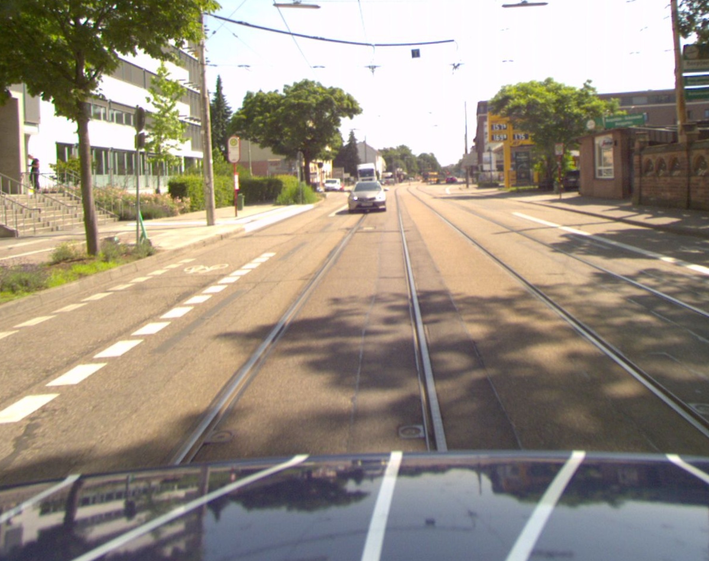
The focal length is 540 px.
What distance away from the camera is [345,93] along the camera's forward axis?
124 ft

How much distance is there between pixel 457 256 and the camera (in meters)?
10.9

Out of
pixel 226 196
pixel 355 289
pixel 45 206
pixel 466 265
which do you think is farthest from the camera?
pixel 226 196

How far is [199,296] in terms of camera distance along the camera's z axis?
8.70 m

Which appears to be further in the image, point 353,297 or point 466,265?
point 466,265

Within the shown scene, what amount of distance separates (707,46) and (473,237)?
9.64 m

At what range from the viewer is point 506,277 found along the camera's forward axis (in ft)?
28.0

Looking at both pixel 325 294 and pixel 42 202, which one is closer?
pixel 325 294

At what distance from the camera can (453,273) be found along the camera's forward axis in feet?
29.8

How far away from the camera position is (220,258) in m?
12.9

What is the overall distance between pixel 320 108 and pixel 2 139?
19.4 meters

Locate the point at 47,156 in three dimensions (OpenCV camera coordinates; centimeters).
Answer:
(-1595, -660, 2888)

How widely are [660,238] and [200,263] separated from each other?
11.1m

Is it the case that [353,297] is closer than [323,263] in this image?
Yes

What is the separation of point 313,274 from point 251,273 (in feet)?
4.63

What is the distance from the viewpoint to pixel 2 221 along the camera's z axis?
17793 mm

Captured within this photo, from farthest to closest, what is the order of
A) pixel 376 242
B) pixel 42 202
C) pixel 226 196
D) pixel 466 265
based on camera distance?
1. pixel 226 196
2. pixel 42 202
3. pixel 376 242
4. pixel 466 265

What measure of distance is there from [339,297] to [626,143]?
838 inches

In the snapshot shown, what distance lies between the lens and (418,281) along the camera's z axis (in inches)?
340

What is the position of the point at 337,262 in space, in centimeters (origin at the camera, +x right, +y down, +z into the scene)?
(-28, -40, 1109)

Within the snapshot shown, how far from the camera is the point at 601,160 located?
27.6m

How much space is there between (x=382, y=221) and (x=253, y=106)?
1011 inches

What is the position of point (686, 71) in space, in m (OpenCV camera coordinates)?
(10.28, -6.33, 14.96)
